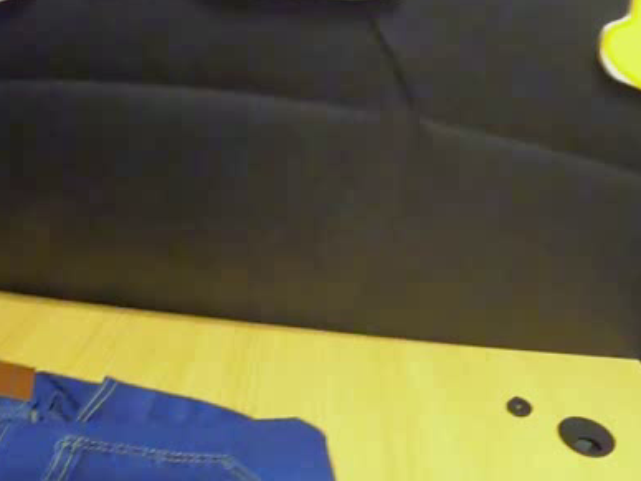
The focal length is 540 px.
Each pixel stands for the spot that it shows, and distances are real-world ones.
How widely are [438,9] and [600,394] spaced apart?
0.40m

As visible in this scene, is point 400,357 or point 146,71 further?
point 400,357

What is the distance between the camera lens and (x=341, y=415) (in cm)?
38.8

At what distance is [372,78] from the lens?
360mm

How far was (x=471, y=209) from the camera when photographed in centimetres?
41.6

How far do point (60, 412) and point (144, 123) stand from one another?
246 mm

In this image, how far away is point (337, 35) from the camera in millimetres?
343

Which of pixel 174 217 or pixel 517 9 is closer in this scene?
pixel 517 9

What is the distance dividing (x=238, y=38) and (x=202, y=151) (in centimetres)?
10.4

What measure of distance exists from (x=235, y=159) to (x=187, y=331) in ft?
0.65

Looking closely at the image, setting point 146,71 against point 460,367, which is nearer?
point 146,71

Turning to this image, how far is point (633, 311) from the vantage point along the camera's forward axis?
0.46m

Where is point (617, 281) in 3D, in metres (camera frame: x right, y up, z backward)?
(0.286, -0.032, -0.447)

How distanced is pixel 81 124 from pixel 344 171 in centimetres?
20.8

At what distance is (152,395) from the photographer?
33.0 centimetres

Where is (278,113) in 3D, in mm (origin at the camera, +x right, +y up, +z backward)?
(-27, 105, -375)

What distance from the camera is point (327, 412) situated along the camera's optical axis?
0.39 metres

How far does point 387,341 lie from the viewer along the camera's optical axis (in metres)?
0.51

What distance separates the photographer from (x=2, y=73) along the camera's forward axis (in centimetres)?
34.4

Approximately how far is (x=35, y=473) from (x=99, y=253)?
0.909 feet

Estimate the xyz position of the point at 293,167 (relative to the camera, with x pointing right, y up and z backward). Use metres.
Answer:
(-0.019, 0.063, -0.402)
